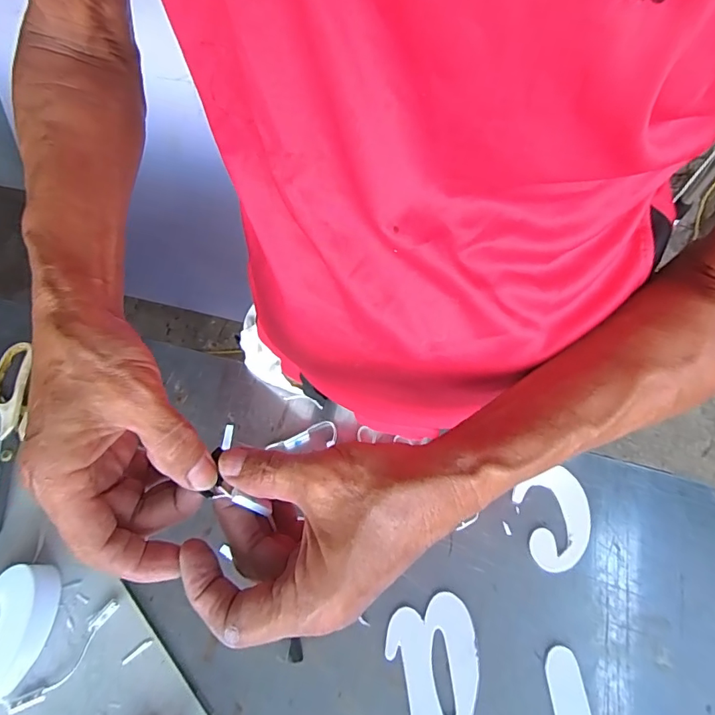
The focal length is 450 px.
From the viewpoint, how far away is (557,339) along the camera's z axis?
27.5 cm

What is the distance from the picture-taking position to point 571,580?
418 mm

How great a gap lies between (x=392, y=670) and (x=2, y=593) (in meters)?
0.315

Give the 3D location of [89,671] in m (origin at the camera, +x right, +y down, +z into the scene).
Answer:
(-0.216, 0.247, 0.387)

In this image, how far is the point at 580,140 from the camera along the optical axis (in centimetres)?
17.5

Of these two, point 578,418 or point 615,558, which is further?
point 615,558

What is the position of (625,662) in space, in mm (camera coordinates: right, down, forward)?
(209, 234, 395)

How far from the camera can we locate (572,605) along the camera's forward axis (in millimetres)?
410

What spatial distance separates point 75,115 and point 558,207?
12.05 inches

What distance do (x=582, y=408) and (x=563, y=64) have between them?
16.6 centimetres

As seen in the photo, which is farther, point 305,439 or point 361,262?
point 305,439

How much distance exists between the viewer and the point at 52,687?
0.381 metres

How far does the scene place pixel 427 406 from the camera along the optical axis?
31.2cm

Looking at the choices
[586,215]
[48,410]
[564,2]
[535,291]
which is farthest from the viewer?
[535,291]

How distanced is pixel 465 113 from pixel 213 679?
440 mm

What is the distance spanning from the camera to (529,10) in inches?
5.33

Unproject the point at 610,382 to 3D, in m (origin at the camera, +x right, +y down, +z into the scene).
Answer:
(0.135, 0.011, 0.251)

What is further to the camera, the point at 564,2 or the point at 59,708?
the point at 59,708

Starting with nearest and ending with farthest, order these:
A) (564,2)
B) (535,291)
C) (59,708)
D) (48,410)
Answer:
1. (564,2)
2. (48,410)
3. (535,291)
4. (59,708)

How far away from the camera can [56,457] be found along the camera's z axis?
0.682 feet

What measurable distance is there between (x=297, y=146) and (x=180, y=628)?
0.400 metres

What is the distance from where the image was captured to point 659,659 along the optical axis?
1.301 ft

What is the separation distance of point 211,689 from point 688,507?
1.435ft
